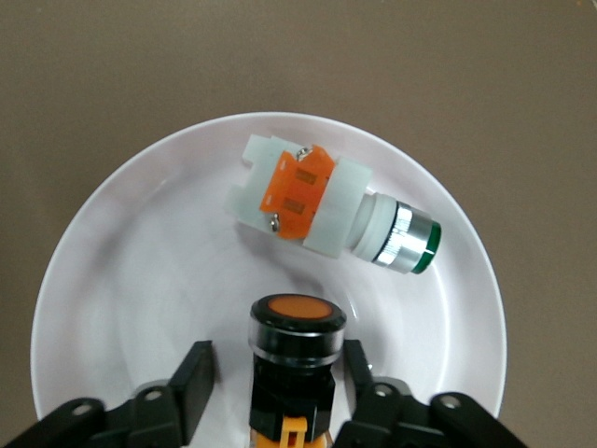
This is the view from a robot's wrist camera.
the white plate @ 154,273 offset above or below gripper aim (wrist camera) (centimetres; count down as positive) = -4.0
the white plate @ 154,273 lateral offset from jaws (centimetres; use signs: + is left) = 5.2
